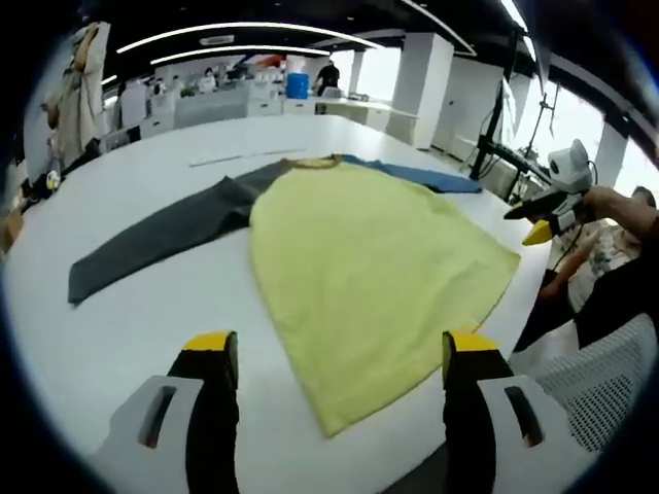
Pixel <384, 208> sits 33cm from the camera.
Pixel <448, 112> sits 384cm from the camera.
Pixel <238, 302> sits 18cm from the camera.
Pixel <408, 207> sits 35cm from the camera.
Pixel <343, 411> sits 12cm from the camera.
Pixel <505, 263> sits 27cm from the camera.
The range from the camera to pixel <322, 424> is 11cm.
In the real scene, pixel <343, 411> and pixel <238, 302> are separated by 13cm, point to point.
